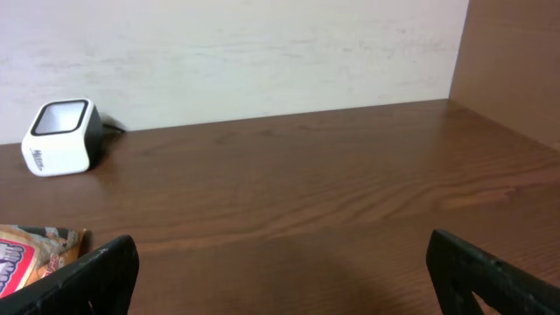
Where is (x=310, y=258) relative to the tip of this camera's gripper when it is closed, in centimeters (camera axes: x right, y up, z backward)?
(3.4, -7.2, -20.1)

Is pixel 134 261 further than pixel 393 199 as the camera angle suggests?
No

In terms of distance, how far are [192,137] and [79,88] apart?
0.751 ft

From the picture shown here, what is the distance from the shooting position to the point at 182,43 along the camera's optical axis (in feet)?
1.71

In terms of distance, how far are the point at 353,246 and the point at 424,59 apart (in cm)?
50.5

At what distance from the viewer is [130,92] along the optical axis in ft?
1.80

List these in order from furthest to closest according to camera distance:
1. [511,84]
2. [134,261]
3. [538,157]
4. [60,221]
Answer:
[511,84], [538,157], [60,221], [134,261]

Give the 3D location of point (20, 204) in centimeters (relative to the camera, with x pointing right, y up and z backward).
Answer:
(-35.7, -6.7, -39.1)

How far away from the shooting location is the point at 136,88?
54.7 centimetres

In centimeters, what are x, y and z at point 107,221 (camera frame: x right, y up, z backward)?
(-21.3, -8.2, -35.3)

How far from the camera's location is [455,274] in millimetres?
79

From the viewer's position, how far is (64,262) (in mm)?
277

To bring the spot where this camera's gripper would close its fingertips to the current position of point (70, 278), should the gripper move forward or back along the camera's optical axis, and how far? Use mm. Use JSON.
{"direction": "back", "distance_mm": 29}

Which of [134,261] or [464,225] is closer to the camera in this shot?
[134,261]

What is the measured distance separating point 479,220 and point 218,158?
37.4 cm

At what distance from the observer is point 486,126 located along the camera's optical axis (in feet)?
1.80

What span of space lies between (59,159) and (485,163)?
66.0 cm

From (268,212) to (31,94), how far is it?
0.51 metres

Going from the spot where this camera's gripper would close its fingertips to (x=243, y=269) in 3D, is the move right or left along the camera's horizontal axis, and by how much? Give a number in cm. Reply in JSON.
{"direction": "left", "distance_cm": 3.4}

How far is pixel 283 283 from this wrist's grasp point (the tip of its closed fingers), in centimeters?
19.6

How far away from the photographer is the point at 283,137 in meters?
0.54

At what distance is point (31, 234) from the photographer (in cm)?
27.0

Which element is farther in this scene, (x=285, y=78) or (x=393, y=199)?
(x=285, y=78)

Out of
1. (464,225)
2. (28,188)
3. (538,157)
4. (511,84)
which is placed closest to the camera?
(464,225)

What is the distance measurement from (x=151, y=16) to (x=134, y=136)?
0.23m

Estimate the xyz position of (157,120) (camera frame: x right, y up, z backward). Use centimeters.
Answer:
(-24.8, 7.4, -58.4)

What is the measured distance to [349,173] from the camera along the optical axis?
425 millimetres
